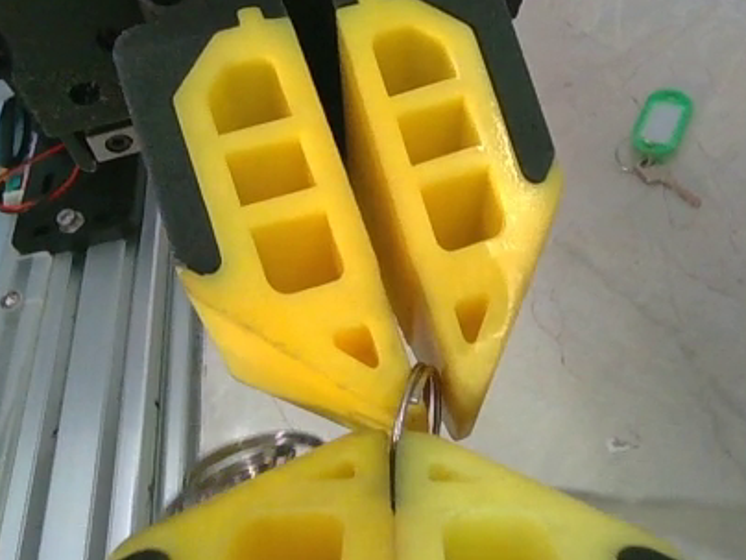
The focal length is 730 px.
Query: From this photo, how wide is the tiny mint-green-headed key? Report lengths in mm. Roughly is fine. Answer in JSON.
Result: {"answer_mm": 24}
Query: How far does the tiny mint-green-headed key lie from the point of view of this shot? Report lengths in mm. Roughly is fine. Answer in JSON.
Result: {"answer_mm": 357}
